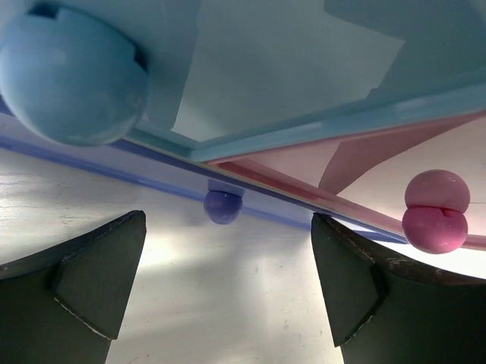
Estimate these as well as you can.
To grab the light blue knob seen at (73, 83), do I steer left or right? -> To grasp the light blue knob seen at (73, 83), the jaws have to slide left.
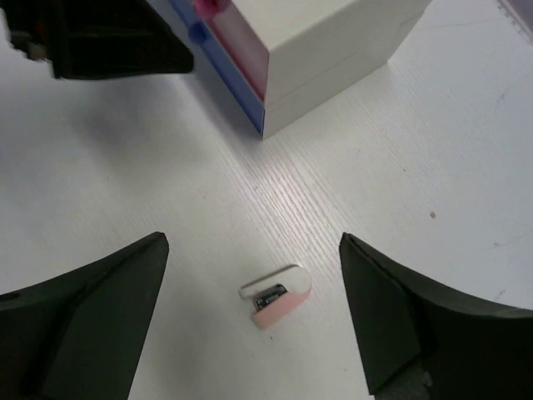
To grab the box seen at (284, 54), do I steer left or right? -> To grasp the box seen at (284, 54), the jaws have to slide right.
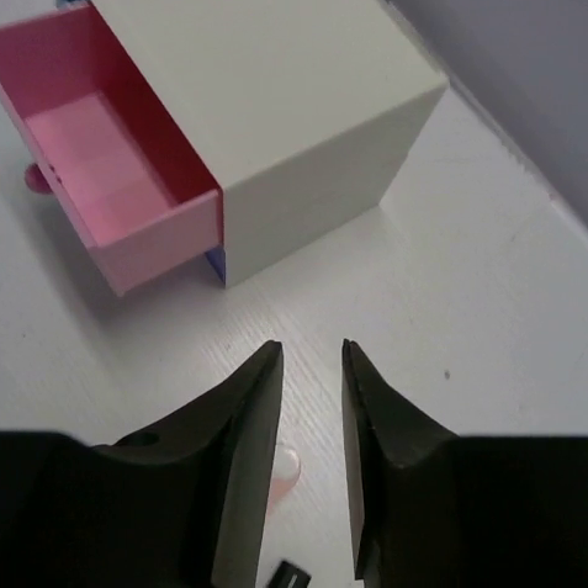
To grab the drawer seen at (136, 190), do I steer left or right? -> To grasp the drawer seen at (136, 190), the jaws have to slide left.
